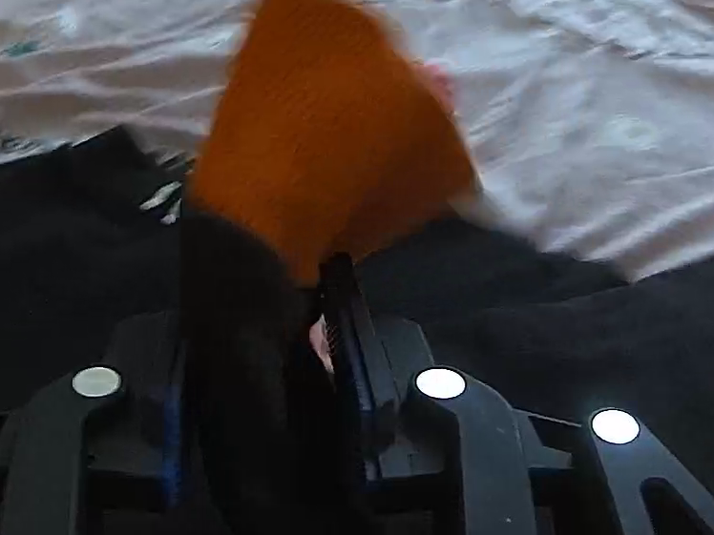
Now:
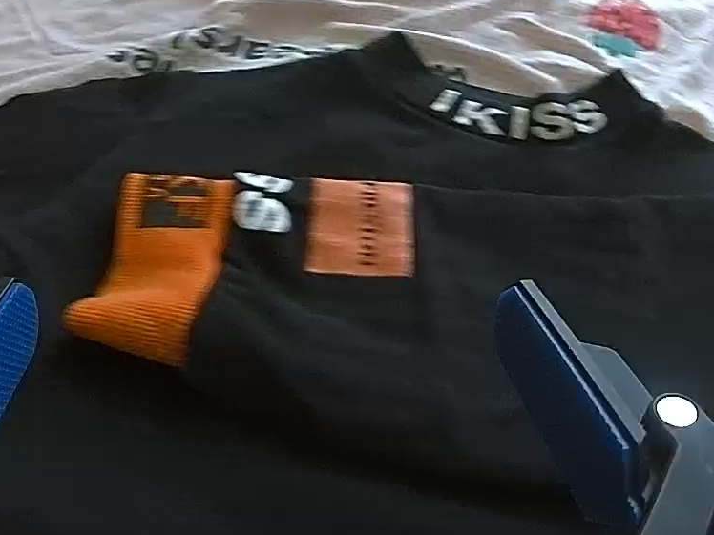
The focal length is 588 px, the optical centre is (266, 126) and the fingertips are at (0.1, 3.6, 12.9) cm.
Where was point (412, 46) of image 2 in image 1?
[136, 139]
